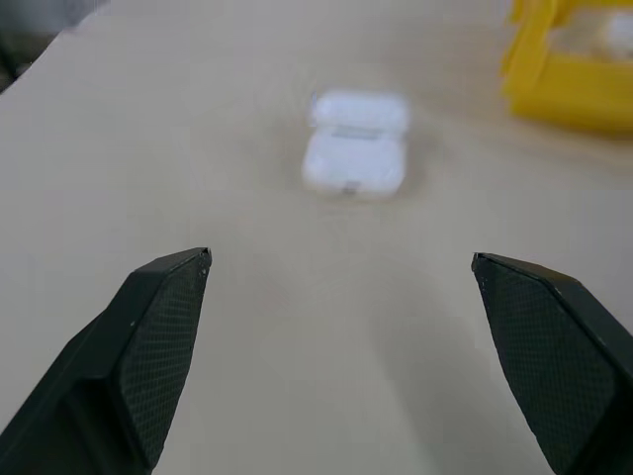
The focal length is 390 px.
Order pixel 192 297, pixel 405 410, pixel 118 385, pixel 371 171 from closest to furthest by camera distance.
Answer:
1. pixel 118 385
2. pixel 192 297
3. pixel 405 410
4. pixel 371 171

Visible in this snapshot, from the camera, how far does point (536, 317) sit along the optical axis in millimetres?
74

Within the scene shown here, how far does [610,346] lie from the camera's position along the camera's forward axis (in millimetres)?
59

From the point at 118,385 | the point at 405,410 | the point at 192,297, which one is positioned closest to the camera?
the point at 118,385

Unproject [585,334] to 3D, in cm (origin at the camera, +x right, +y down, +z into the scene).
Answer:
(4.4, 1.6, 6.2)

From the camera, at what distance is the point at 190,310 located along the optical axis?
8.6cm

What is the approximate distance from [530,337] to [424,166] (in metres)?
0.160

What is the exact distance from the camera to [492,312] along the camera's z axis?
0.092 meters

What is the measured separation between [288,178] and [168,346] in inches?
6.24

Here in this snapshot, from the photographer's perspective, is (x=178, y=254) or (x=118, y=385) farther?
(x=178, y=254)

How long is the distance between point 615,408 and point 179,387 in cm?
7.5

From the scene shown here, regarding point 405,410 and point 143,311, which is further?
point 405,410

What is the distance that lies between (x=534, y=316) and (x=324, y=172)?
14.4 centimetres

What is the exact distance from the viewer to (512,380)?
81 millimetres

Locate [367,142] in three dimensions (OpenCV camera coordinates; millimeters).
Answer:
(28, -52, 212)

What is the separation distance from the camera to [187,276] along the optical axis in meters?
0.084

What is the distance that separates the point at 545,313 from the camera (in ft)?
0.235

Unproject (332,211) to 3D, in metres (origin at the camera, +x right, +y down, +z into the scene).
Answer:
(0.009, -0.014, 0.205)

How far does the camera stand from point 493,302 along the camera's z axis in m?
0.092

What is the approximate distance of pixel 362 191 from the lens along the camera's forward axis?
0.205 metres

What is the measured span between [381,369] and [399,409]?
0.047ft

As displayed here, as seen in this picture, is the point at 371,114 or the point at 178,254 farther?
the point at 371,114
